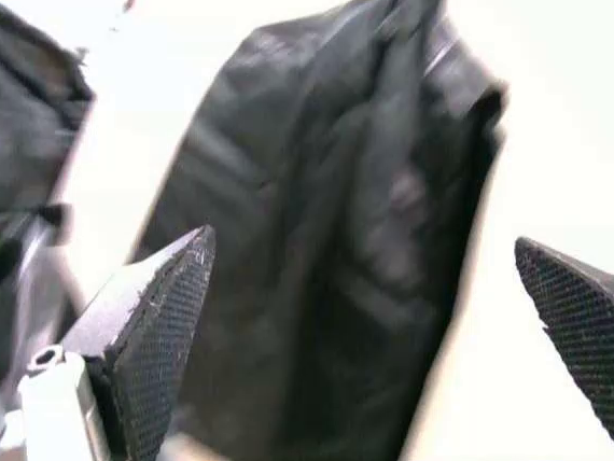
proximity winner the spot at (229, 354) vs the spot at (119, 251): the spot at (229, 354)
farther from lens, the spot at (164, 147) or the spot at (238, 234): the spot at (164, 147)
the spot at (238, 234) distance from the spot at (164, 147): 26.8 centimetres
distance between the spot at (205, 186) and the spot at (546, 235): 31.5 centimetres
